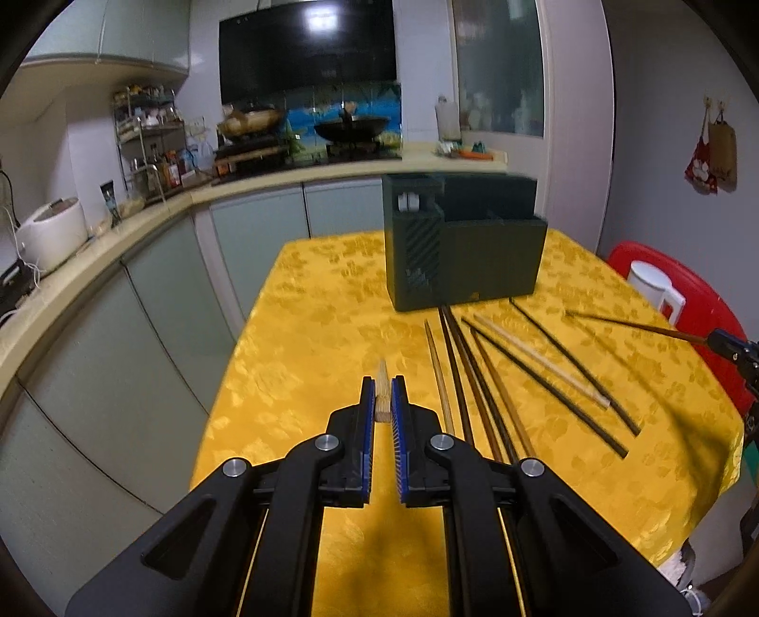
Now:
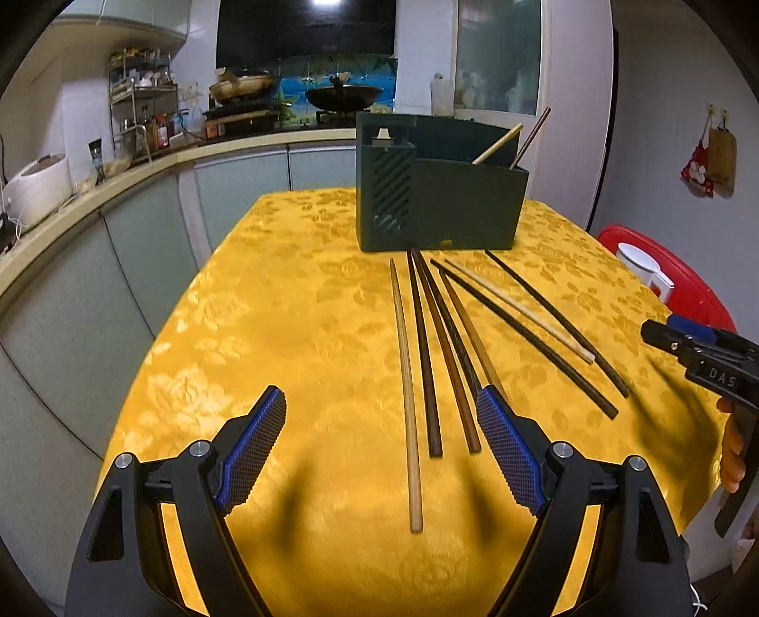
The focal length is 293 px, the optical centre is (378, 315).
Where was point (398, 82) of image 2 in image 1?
[403, 107]
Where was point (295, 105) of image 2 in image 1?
[303, 137]
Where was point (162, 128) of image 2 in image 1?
[173, 166]
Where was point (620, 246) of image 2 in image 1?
[633, 265]
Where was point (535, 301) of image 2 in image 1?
[557, 351]
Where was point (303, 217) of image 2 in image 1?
[333, 272]
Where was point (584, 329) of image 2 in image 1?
[601, 374]
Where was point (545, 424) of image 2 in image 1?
[566, 470]
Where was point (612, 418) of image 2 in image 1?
[623, 457]
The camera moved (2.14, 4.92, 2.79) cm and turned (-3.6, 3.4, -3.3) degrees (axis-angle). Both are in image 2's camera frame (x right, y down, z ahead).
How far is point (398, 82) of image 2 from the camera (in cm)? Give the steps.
Match in image 1: (403, 107)
Lens distortion: too large to triangulate
Depth ≈ 114.2 cm
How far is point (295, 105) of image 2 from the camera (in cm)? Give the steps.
Match in image 1: (303, 137)
Lens distortion: too large to triangulate
Depth ≈ 115.2 cm
